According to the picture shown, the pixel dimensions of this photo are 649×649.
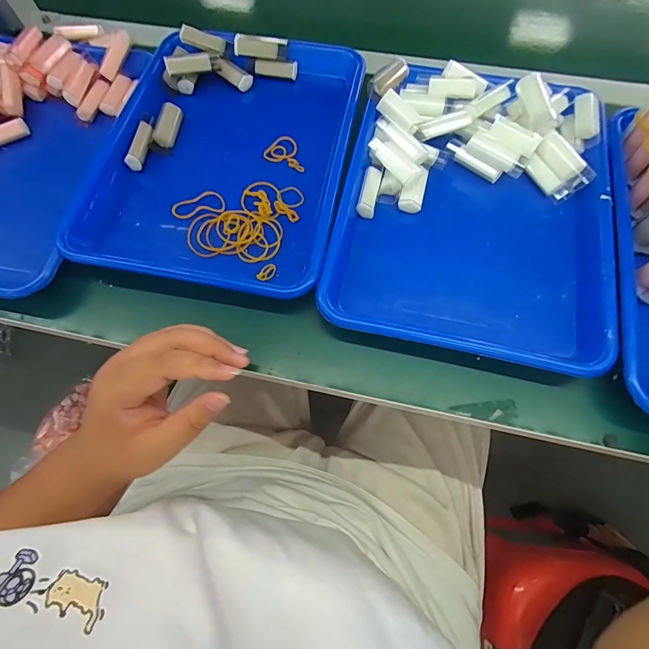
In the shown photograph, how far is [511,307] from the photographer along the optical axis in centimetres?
33.7

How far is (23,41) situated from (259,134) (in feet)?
0.919

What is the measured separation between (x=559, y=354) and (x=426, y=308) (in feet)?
0.375

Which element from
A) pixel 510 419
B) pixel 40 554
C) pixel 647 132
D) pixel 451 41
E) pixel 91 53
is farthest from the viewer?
pixel 451 41

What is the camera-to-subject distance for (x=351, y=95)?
401mm

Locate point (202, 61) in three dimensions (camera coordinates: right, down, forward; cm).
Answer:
(-13.9, -29.9, 41.4)

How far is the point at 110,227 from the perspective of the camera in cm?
37.3

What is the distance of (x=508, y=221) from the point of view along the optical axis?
0.375 meters

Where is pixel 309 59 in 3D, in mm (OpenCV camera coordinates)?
(-18, -316, 434)

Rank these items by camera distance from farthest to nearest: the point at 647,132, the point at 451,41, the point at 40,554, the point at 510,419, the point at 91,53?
the point at 451,41
the point at 91,53
the point at 647,132
the point at 510,419
the point at 40,554

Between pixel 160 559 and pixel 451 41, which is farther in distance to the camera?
pixel 451 41

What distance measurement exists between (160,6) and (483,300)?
1797 mm

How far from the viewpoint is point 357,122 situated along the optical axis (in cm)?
38.4

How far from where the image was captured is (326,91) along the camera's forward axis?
433mm

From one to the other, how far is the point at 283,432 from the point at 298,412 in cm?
5.7

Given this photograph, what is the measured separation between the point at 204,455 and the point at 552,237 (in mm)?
462

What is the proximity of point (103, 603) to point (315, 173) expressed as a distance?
389mm

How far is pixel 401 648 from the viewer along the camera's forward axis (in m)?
0.224

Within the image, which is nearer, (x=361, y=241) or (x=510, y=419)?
(x=510, y=419)

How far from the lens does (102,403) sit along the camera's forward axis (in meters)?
0.238

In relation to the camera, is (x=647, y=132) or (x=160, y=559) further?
(x=647, y=132)

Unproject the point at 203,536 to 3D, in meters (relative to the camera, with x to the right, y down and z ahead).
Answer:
(-0.086, 0.150, 0.257)

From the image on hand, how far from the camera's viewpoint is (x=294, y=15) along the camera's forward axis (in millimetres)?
1397
